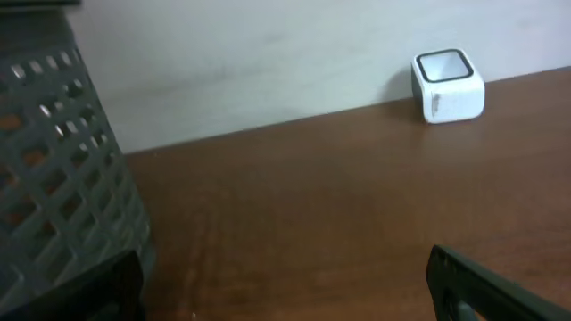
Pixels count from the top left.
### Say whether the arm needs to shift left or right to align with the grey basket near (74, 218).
Going by the photo, left.

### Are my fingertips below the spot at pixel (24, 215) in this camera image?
Yes.

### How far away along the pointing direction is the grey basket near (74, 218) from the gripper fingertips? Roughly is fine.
Something like 4 in.

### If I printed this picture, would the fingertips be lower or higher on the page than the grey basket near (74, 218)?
In the picture, the fingertips appear lower than the grey basket near (74, 218).

